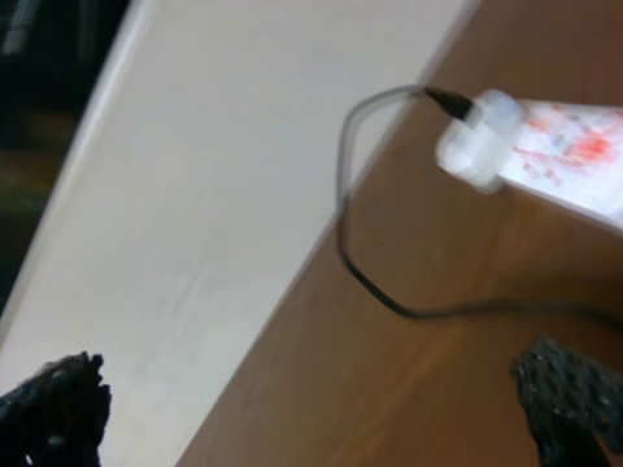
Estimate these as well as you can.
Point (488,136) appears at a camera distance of 30.9 cm.
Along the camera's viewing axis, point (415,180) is 47.2 cm out.
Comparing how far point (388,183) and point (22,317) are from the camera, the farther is point (22,317).
